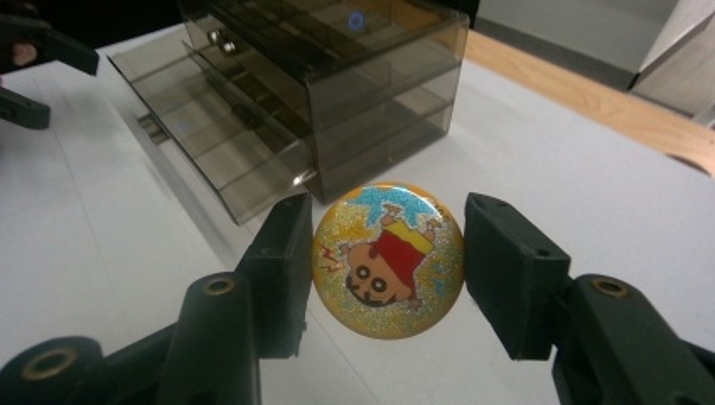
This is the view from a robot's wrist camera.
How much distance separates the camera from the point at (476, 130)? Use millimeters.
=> 323
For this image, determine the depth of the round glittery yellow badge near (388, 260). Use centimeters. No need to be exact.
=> 9
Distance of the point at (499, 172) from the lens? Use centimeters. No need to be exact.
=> 29
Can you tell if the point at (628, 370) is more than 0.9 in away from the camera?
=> yes
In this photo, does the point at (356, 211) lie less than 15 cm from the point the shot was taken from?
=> yes
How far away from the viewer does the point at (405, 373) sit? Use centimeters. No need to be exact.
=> 19
